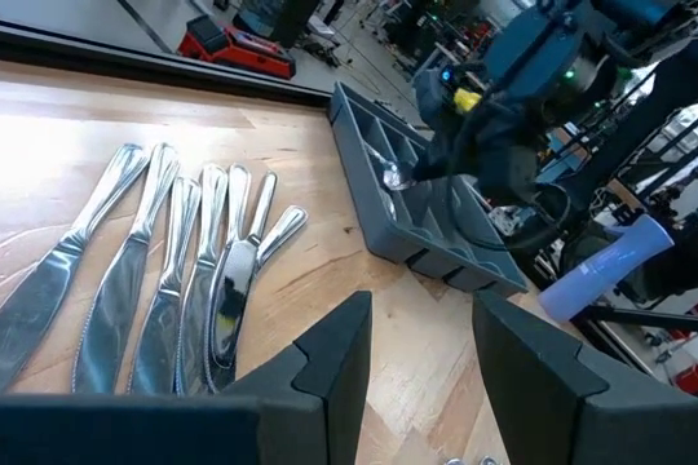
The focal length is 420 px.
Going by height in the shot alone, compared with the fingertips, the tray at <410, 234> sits higher.
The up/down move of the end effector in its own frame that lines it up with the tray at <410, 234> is 7.3 cm down.
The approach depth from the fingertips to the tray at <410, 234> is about 26.3 cm.
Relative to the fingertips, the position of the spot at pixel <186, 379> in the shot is lower.
